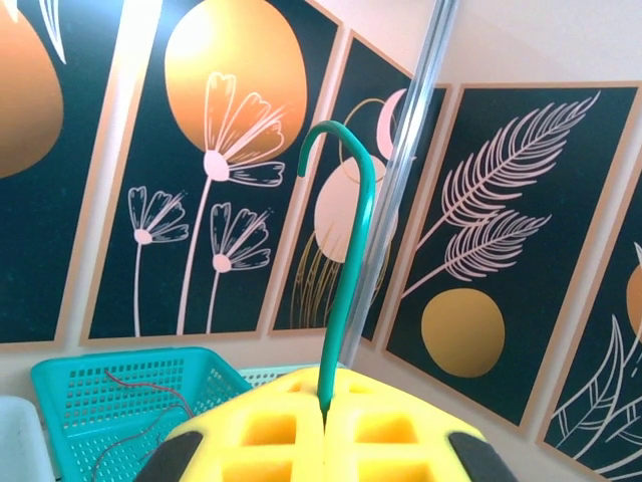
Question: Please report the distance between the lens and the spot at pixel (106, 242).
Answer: 56.7 cm, roughly.

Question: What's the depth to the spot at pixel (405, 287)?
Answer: Estimated at 90.6 cm.

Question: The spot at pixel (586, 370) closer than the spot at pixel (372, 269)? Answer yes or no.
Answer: yes

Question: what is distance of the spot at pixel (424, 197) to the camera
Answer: Maybe 89.8 cm.

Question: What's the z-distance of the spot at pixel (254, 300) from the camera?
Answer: Looks like 77.6 cm.

